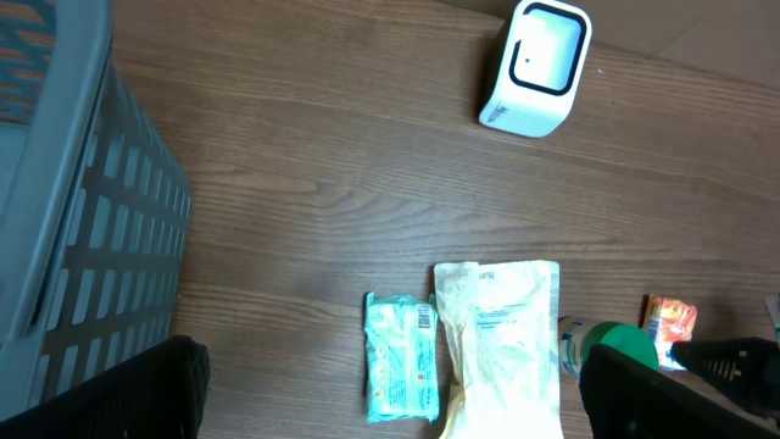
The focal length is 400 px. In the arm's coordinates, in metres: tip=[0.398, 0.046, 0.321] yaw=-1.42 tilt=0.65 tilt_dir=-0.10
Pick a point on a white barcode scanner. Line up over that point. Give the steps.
White barcode scanner: pixel (542, 40)
Spot straight below the gripper: (331, 303)
Offset right in the picture ≈ 0.206 m
Offset up in the picture ≈ 0.274 m
Picture right, in the arm's axes = (cos(yaw), sin(yaw)) = (cos(-1.42), sin(-1.42)) = (0.150, -0.989)
Picture up, in the arm's axes = (-sin(yaw), cos(yaw)) = (0.989, 0.150)
Move = offset right × picture right + offset up × picture up = 0.206 × (0.150, -0.989) + 0.274 × (0.989, 0.150) = (0.302, -0.163) m
Target = tip + move = (0.398, 0.046) + (0.302, -0.163) = (0.700, -0.117) m
Distance to move = √(0.302² + (-0.163)²) = 0.343 m
Lined up to begin with (within 0.02 m)? 0.343 ≥ 0.02, so no
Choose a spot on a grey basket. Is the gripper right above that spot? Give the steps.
Grey basket: pixel (95, 187)
Spot straight below the gripper: (331, 303)
Offset right in the picture ≈ -0.121 m
Offset up in the picture ≈ 0.061 m
Picture right, in the arm's axes = (cos(yaw), sin(yaw)) = (cos(-1.42), sin(-1.42)) = (0.150, -0.989)
Picture up, in the arm's axes = (-sin(yaw), cos(yaw)) = (0.989, 0.150)
Move = offset right × picture right + offset up × picture up = -0.121 × (0.150, -0.989) + 0.061 × (0.989, 0.150) = (0.042, 0.129) m
Target = tip + move = (0.398, 0.046) + (0.042, 0.129) = (0.440, 0.175) m
Distance to move = √(0.042² + 0.129²) = 0.136 m
Lined up (within 0.02 m)? 0.136 ≥ 0.02, so no
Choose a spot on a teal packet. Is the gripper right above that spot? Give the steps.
Teal packet: pixel (402, 317)
Spot straight below the gripper: (331, 303)
Offset right in the picture ≈ 0.071 m
Offset up in the picture ≈ -0.013 m
Picture right, in the arm's axes = (cos(yaw), sin(yaw)) = (cos(-1.42), sin(-1.42)) = (0.150, -0.989)
Picture up, in the arm's axes = (-sin(yaw), cos(yaw)) = (0.989, 0.150)
Move = offset right × picture right + offset up × picture up = 0.071 × (0.150, -0.989) + (-0.013) × (0.989, 0.150) = (-0.002, -0.072) m
Target = tip + move = (0.398, 0.046) + (-0.002, -0.072) = (0.396, -0.026) m
Distance to move = √((-0.002)² + (-0.072)²) = 0.072 m
Lined up (within 0.02 m)? 0.072 ≥ 0.02, so no
